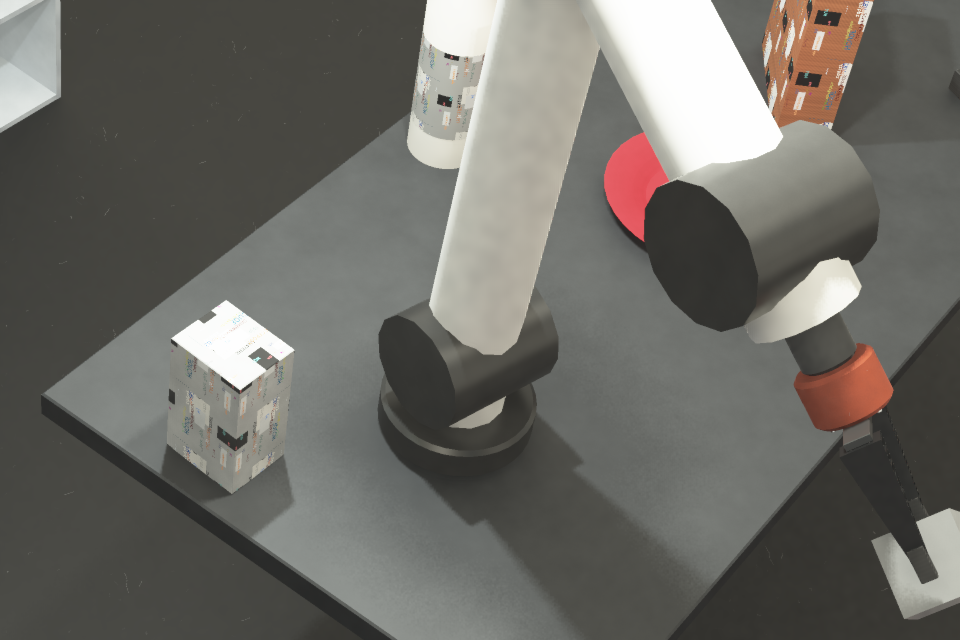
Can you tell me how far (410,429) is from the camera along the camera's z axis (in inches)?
74.80

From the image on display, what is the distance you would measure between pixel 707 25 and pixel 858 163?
5.51 inches

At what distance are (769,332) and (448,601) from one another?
494 millimetres

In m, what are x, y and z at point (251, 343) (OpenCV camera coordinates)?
(-0.194, 0.020, 1.804)

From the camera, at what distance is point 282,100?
11.137 feet

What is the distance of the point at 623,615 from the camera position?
1832mm

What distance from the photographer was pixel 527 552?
6.120 feet

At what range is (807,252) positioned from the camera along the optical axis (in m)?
1.41

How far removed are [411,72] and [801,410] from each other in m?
1.59

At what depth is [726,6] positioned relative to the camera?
2462mm

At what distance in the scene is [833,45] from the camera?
2208mm

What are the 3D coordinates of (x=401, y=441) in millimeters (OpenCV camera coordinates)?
(-71, 109, 1908)

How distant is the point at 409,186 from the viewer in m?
2.17

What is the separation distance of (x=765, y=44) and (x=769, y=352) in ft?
1.55

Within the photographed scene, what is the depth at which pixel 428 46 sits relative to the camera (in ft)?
6.91

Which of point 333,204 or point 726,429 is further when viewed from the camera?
point 333,204

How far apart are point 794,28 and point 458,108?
0.39 meters

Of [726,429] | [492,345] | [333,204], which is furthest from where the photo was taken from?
[333,204]

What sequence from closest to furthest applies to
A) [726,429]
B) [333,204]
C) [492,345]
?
[492,345]
[726,429]
[333,204]

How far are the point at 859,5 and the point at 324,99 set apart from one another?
4.576 feet

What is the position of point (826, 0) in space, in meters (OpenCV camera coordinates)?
(0.354, -0.326, 2.167)

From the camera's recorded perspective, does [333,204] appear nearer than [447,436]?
No
